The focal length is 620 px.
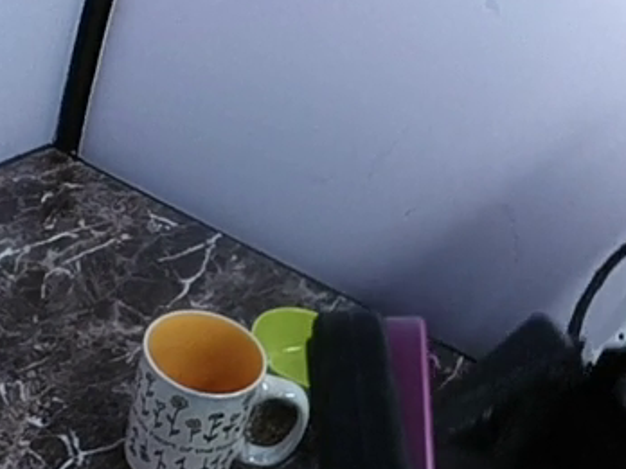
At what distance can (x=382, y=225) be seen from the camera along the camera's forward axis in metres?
0.80

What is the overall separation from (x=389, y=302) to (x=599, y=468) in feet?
2.11

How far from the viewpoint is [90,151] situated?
0.93 meters

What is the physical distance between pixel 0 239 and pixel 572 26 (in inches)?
26.63

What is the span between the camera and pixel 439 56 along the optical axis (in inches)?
27.47

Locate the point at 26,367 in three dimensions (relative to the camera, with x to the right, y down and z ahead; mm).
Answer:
(-252, 110, 491)

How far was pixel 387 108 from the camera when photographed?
74.2 centimetres

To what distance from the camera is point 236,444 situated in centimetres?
43.1

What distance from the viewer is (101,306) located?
59.4cm

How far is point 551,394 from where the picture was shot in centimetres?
19.5

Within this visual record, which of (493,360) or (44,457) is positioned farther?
(44,457)

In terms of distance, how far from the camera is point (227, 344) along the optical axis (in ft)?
1.46

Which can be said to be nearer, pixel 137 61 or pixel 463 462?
pixel 463 462

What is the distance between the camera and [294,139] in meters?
0.80

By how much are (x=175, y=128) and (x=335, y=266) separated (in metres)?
0.30

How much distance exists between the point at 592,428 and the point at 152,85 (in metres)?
0.79

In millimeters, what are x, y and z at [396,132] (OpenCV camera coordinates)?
(101, -126, 748)

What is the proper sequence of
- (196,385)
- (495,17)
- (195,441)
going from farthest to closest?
(495,17) > (196,385) > (195,441)

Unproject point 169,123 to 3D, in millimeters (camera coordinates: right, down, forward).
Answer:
(-204, -160, 859)

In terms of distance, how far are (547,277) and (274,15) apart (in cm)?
47.9

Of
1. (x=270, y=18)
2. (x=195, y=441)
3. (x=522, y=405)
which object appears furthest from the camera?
(x=270, y=18)

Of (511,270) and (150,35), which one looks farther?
(150,35)

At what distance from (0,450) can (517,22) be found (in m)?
0.66
